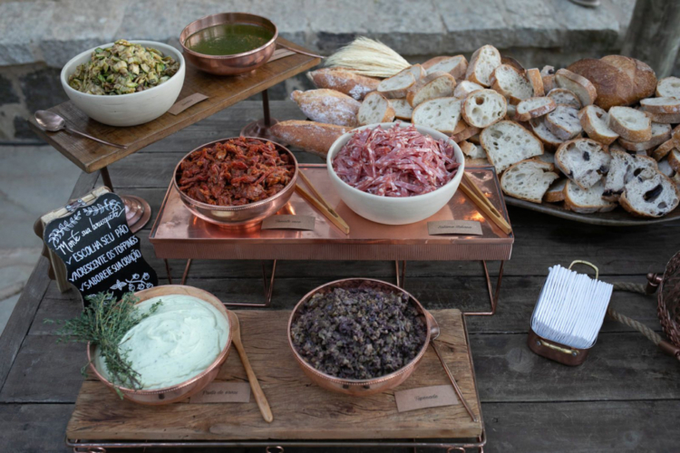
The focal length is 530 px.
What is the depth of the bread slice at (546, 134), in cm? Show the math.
Endpoints: (533, 119), (557, 148)
True size ≈ 16.6 cm
Size in the image = √((557 - 533)² + (148 - 119)²) = 38 px
Depth = focal length × true size / size in the image = 530 × 16.6 / 38 = 231.5 cm
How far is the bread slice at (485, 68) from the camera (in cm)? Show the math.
Endpoints: (492, 45), (474, 82)
True size ≈ 19.8 cm
Size in the image = √((492 - 474)² + (82 - 45)²) = 41 px
Depth = focal length × true size / size in the image = 530 × 19.8 / 41 = 256.0 cm
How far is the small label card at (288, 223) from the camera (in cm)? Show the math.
Endpoints: (262, 222), (315, 223)
True size ≈ 17.5 cm
Size in the image = √((315 - 262)² + (223 - 222)²) = 53 px
Depth = focal length × true size / size in the image = 530 × 17.5 / 53 = 175.0 cm
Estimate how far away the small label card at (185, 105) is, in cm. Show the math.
Endpoints: (168, 112), (203, 94)
True size ≈ 15.1 cm
Size in the image = √((203 - 168)² + (112 - 94)²) = 39 px
Depth = focal length × true size / size in the image = 530 × 15.1 / 39 = 205.2 cm
